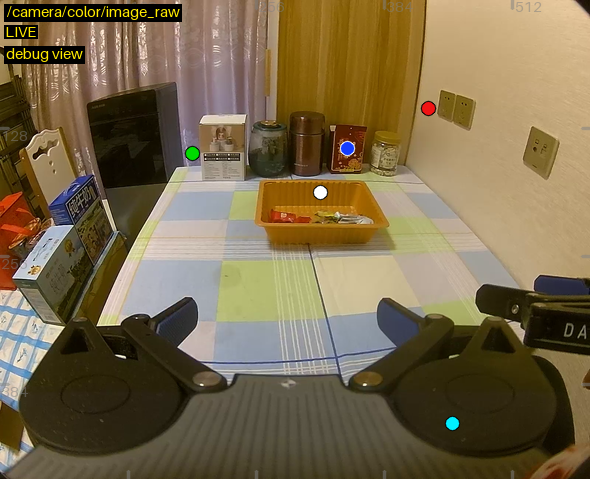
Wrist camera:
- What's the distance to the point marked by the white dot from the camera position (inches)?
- 27.5 inches
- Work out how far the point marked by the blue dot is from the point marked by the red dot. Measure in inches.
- 13.2 inches
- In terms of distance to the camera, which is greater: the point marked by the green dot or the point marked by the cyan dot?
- the point marked by the green dot
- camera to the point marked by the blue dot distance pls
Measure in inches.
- 33.0 inches
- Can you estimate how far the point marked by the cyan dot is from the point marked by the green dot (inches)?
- 74.6 inches
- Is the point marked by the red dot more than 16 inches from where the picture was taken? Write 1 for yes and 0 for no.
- 1
